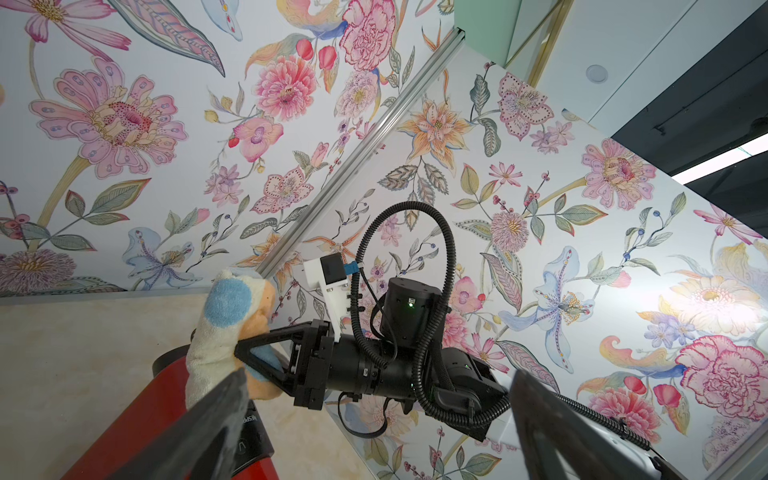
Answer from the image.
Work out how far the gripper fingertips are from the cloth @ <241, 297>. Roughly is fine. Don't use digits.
two hundred nineteen millimetres

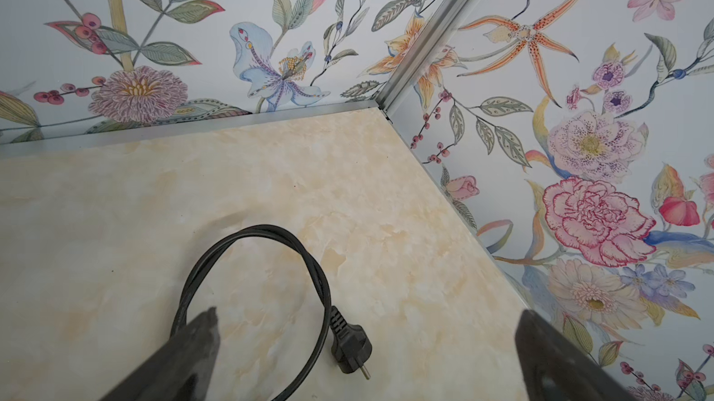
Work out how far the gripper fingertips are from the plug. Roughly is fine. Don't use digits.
two hundred thirty-one millimetres

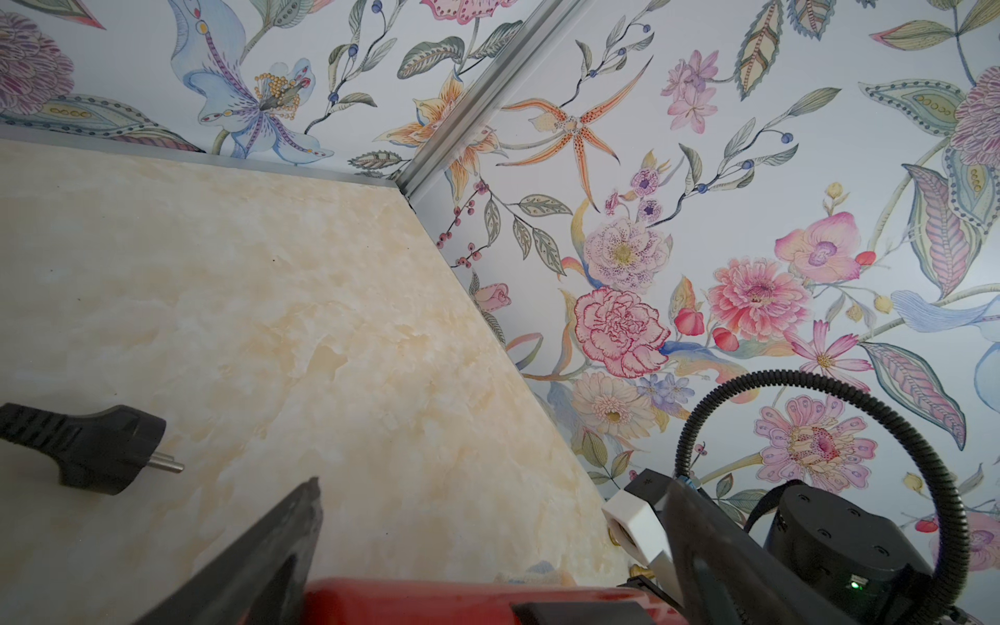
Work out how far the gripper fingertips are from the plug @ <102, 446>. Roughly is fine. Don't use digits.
two hundred twelve millimetres

